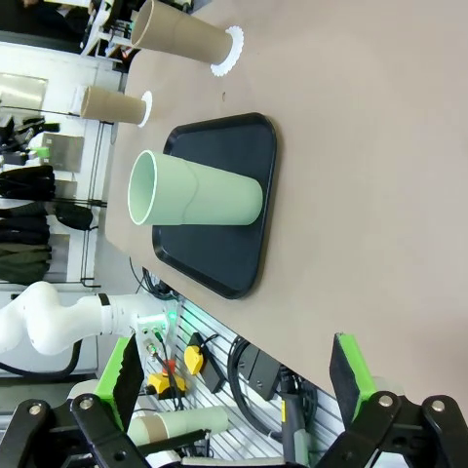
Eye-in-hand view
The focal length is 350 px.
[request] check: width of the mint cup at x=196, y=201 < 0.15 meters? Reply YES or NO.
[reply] YES
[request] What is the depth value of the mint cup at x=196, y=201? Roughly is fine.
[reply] 40 centimeters or so.
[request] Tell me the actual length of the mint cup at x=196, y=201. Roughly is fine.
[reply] 17 centimeters, roughly.
